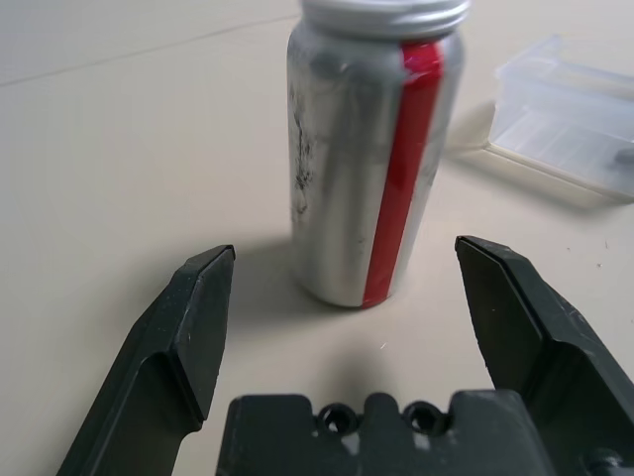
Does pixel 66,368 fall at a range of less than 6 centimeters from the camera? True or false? False.
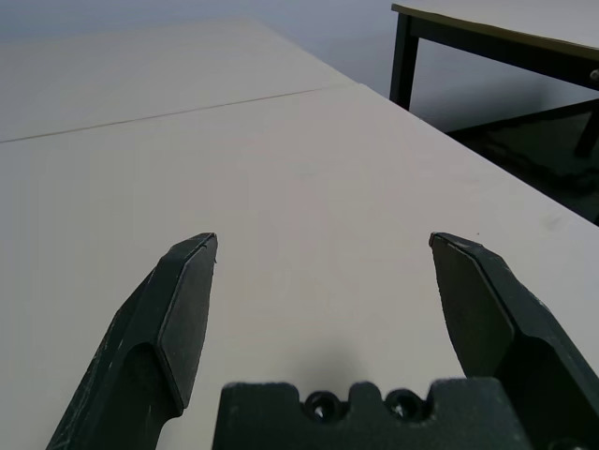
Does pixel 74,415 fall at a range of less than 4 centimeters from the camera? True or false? False.
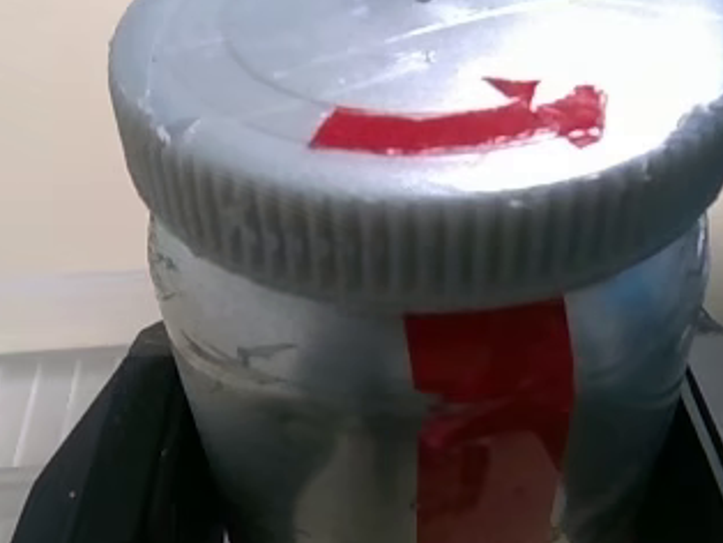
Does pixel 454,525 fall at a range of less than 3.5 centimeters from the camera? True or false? False.
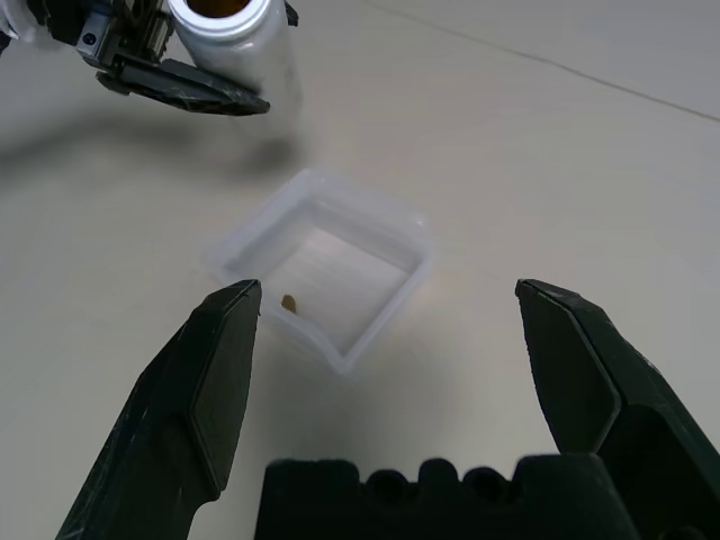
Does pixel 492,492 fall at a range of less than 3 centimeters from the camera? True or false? False.
